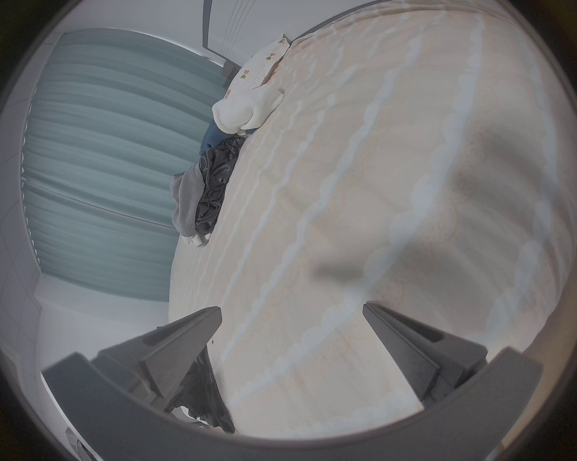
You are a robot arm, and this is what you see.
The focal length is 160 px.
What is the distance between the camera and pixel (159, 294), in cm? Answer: 200.0
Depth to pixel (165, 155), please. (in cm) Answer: 113.5
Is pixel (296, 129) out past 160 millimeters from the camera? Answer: yep
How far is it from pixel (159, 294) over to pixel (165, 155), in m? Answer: 2.198
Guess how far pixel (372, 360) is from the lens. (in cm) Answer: 7.8
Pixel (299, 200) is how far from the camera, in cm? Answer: 16.9
